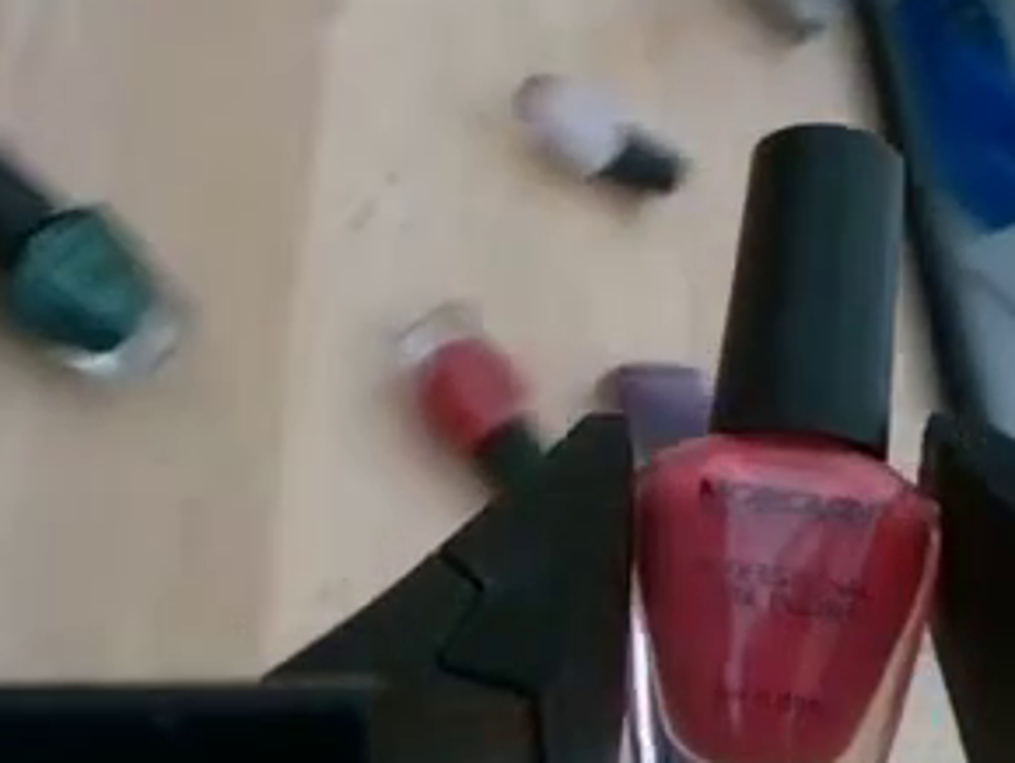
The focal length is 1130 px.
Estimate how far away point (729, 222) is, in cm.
40.8
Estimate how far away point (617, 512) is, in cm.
8.5
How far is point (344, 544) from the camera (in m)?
0.23
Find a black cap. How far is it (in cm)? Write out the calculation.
Pixel: (810, 285)
Opposite edges: (737, 274), (897, 294)
Span in pixels = sqrt((897 - 737)^2 + (294 - 274)^2) = 161 px
Actual span ≈ 1.4 cm
Distance from the camera = focal length * actual span / span in pixels = 1130 * 1.4 / 161 = 9.8 cm
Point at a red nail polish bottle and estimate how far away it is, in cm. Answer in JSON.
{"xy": [782, 579], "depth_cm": 8.6}
